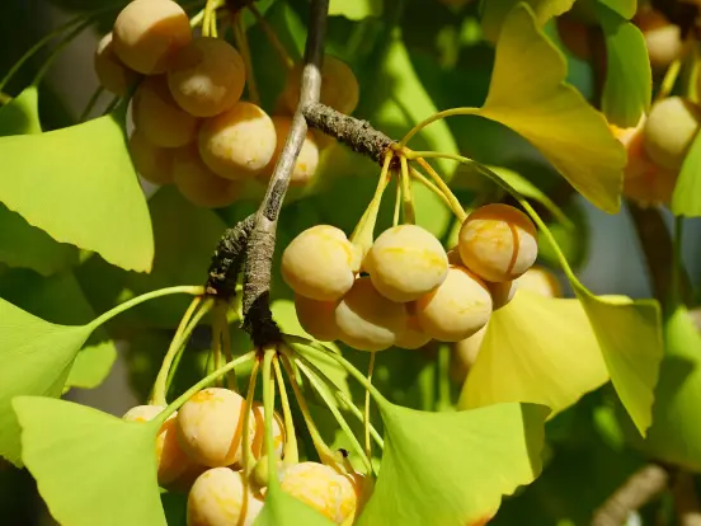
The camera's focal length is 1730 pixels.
**Before I do anything, I need to know how wide the ginkgo fruit @ [405, 263] is. Reply in plain English.**
I'd put it at 0.9 in.

**Give an estimate of the overall length of the cluster of ginkgo fruit @ [409, 280]. Reply in plain English.**
Looks like 2.8 in.

**Range to the cluster of ginkgo fruit @ [409, 280]? Reply in plain English.**
That's 19.1 in.

